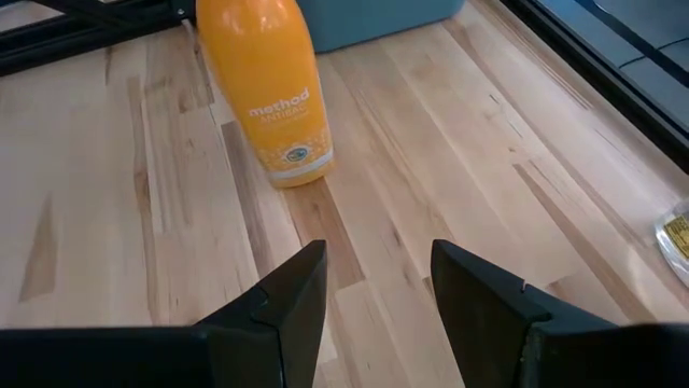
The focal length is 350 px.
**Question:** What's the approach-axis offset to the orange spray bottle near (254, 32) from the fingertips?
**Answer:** 14.3 cm

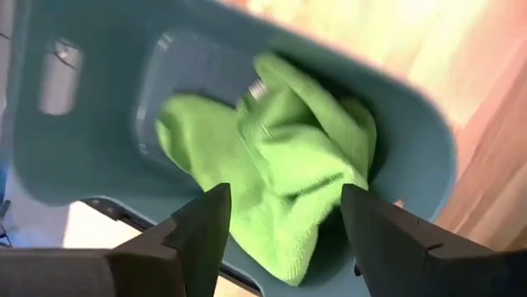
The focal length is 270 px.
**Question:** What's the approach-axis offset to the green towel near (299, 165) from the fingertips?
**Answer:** 7.3 cm

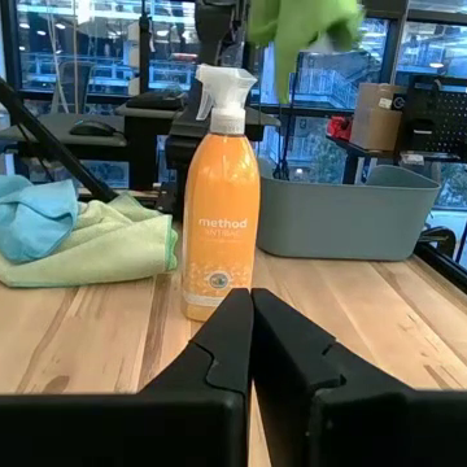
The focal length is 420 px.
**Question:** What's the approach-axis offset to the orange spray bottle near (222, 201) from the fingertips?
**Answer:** 29.2 cm

